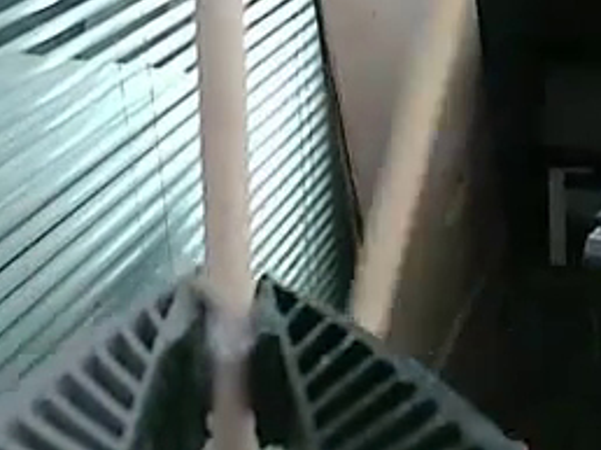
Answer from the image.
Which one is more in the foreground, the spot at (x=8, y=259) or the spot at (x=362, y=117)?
The spot at (x=8, y=259).
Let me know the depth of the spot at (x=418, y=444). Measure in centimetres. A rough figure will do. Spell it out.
Ten centimetres.
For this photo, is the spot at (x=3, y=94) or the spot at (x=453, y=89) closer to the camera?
The spot at (x=3, y=94).
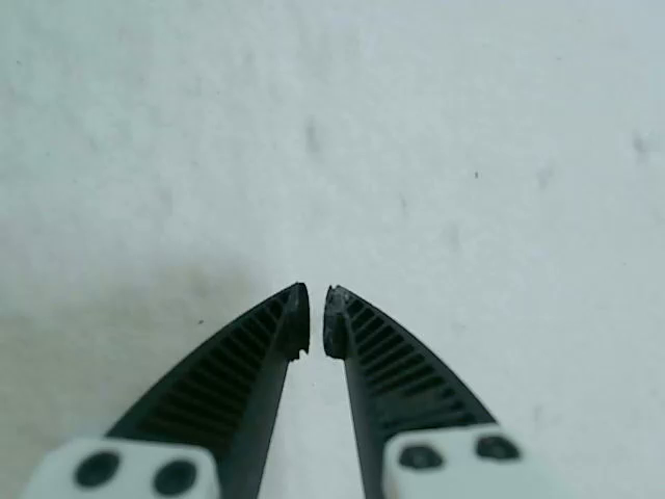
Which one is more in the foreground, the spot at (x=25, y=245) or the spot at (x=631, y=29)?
The spot at (x=25, y=245).
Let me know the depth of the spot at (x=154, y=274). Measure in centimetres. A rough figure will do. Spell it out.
Fourteen centimetres.
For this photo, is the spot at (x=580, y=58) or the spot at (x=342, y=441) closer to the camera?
The spot at (x=342, y=441).
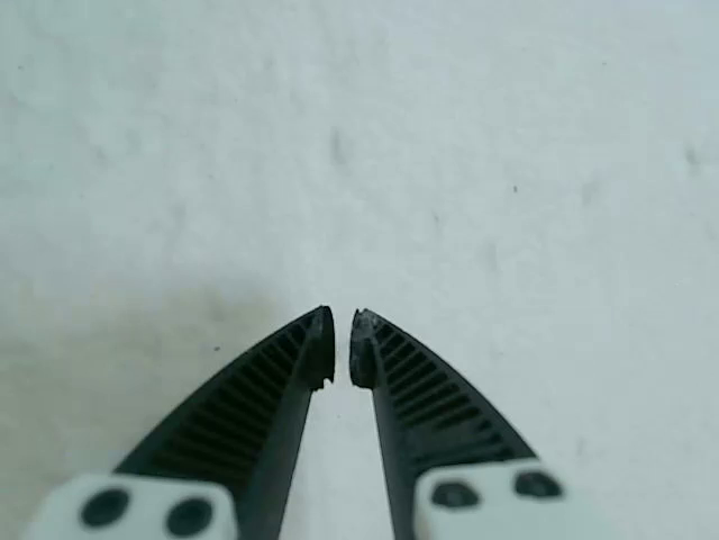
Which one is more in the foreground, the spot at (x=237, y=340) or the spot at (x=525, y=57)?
The spot at (x=237, y=340).
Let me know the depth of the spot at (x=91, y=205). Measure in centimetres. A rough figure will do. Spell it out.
Fourteen centimetres.
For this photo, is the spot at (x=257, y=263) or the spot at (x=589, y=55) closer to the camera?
The spot at (x=257, y=263).
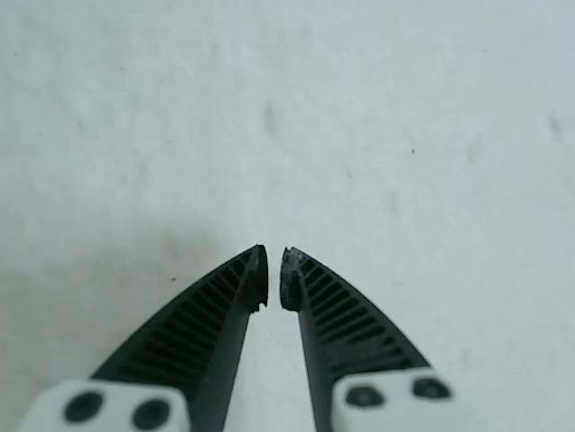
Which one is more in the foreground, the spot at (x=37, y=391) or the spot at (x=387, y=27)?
The spot at (x=37, y=391).
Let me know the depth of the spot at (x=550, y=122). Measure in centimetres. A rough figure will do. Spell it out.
Twenty-one centimetres.
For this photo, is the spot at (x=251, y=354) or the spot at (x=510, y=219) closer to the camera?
The spot at (x=251, y=354).
